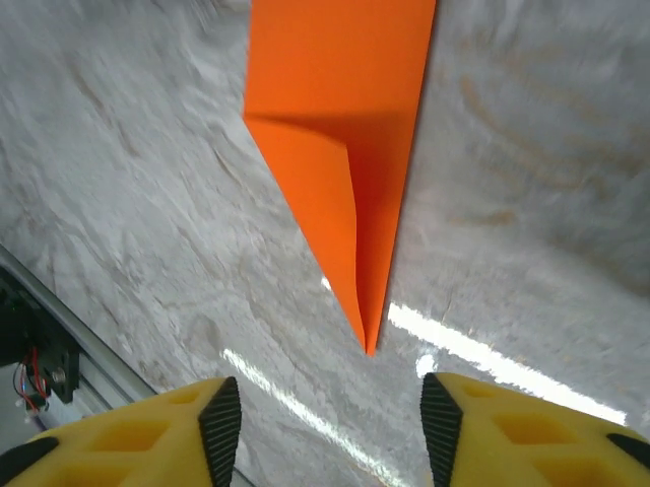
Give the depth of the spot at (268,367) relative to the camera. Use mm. About 218 mm
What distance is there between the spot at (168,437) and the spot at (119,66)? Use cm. About 27 cm
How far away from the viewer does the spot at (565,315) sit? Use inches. About 5 in
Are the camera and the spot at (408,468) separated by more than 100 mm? Yes
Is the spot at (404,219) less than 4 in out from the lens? No
